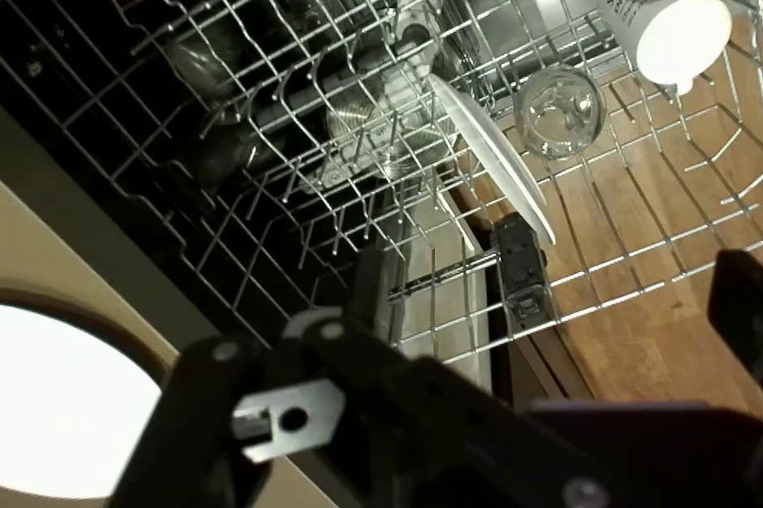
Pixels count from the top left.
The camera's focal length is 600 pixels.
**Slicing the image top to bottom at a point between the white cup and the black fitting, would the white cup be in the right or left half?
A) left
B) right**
B)

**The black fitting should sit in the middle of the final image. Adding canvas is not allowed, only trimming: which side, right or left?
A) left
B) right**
A)

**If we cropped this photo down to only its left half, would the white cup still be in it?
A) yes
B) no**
B)

